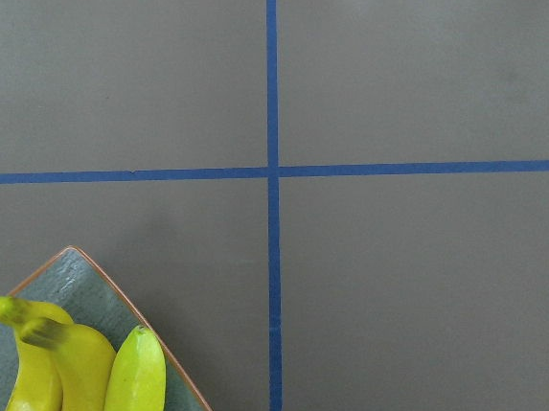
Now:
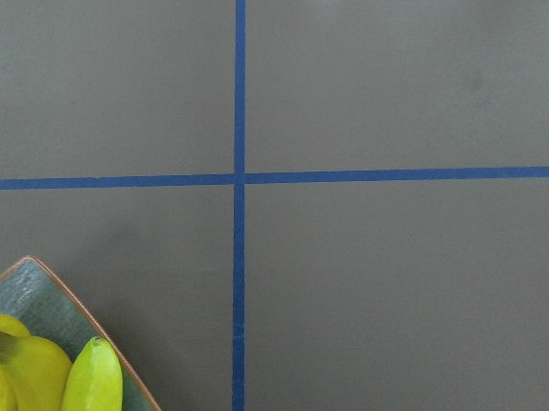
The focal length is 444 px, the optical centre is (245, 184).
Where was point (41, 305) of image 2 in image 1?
[84, 294]
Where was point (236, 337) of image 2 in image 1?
[272, 328]
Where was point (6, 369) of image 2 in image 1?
[53, 356]
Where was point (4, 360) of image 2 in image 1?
[53, 347]
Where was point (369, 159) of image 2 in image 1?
[403, 152]
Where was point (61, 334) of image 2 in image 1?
[103, 323]
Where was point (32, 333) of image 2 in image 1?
[75, 322]
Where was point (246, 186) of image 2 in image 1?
[280, 179]
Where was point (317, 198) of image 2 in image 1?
[352, 191]
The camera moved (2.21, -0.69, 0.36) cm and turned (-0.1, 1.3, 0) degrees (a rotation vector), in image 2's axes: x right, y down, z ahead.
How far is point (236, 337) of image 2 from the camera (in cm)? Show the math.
Same point in image 1: (272, 328)
Lens distortion: small
With the camera's turn undone = (272, 328) rotated by (0.1, -1.3, 0) degrees = (262, 327)
Parallax in x = 262 - 236 = 26 px
Pixels from centre = 262 - 245 = 17 px
Depth = (focal length * move right - pixels from centre * move ahead) / parallax = (444 * 2.21 - 17 * 0.36) / 26 = (981.24 - 6.12) / 26 = 975.12 / 26 = 37.5 cm
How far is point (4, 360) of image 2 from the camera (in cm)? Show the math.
Same point in image 1: (53, 347)
Lens distortion: small
With the camera's turn undone = (53, 347) rotated by (0.1, -1.3, 0) degrees = (41, 348)
Parallax in x = 41 - 4 = 37 px
Pixels from centre = 41 - 245 = -204 px
Depth = (focal length * move right - pixels from centre * move ahead) / parallax = (444 * 2.21 - (-204) * 0.36) / 37 = (981.24 - (-73.44)) / 37 = 1054.68 / 37 = 28.5 cm
